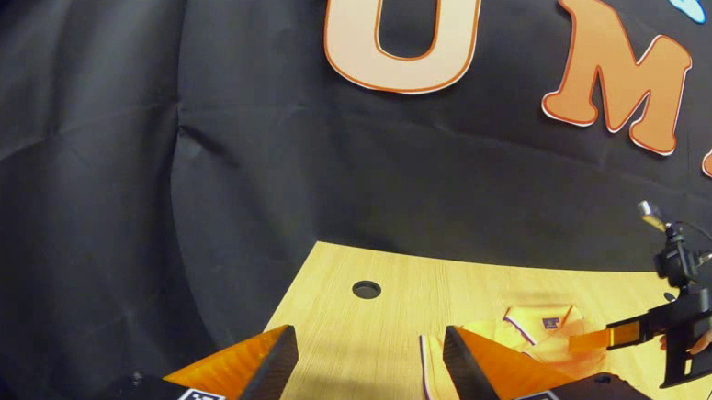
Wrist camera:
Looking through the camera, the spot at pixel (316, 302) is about 51 centimeters away.
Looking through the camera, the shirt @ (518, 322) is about 43 centimeters away.
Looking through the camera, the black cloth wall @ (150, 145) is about 45 centimeters away.
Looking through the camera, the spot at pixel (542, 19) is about 34 centimeters away.
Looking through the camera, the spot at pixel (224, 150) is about 54 centimeters away.
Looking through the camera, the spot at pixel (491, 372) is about 9 centimeters away.
